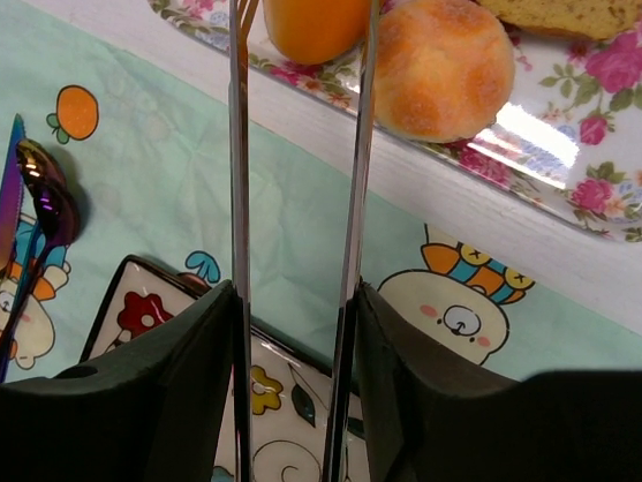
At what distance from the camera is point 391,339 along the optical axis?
0.311ft

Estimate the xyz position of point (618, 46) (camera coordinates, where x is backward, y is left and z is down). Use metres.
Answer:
(-0.207, -0.137, -0.089)

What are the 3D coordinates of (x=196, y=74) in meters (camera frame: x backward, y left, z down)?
(-0.264, 0.073, -0.098)

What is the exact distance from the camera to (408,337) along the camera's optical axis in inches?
3.84

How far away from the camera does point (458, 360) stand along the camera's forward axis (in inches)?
3.40

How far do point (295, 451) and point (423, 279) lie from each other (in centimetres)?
13.1

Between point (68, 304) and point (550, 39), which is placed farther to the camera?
point (68, 304)

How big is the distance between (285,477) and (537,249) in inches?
7.91

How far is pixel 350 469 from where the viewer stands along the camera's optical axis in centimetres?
26.2

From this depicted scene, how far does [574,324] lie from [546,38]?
14.2cm

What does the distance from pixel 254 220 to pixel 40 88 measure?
6.81 inches

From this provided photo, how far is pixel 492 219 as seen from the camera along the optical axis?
23.5 centimetres

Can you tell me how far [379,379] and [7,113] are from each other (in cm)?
33.1

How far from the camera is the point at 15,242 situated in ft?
1.042

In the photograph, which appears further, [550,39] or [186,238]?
[186,238]

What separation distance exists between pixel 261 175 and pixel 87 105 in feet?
0.419

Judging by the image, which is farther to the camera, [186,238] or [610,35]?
[186,238]

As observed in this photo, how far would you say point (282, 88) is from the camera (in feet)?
0.827

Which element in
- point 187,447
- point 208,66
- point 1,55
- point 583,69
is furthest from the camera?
point 1,55

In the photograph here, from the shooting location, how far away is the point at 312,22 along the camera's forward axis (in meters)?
0.197

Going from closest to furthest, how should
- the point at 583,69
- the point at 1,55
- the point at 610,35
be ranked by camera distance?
the point at 610,35 < the point at 583,69 < the point at 1,55

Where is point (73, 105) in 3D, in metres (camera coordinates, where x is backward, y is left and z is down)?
(-0.289, 0.161, -0.088)

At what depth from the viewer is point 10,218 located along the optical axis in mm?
315
